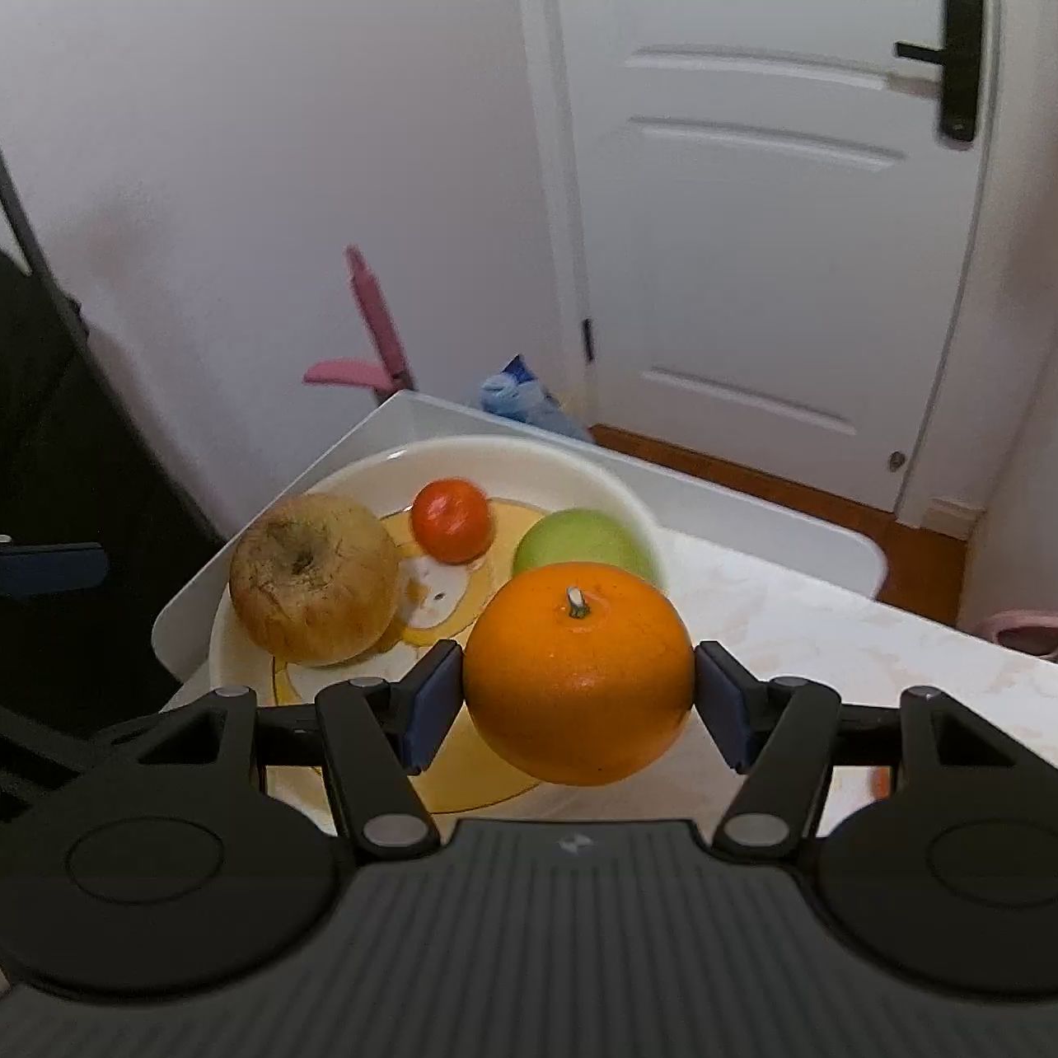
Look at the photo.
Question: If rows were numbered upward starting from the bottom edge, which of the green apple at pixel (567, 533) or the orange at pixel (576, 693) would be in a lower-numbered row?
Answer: the orange

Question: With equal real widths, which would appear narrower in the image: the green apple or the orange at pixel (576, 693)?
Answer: the green apple

